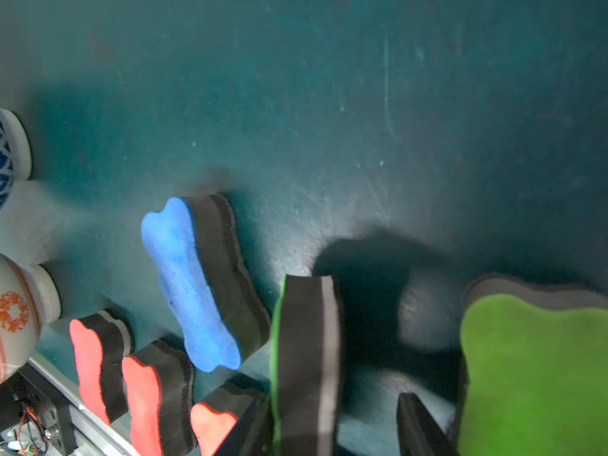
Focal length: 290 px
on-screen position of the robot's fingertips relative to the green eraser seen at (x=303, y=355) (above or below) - Below.
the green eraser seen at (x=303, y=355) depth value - 8.7 centimeters.
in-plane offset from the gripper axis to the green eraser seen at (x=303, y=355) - Left: 1.1 centimeters, up: 2.3 centimeters.
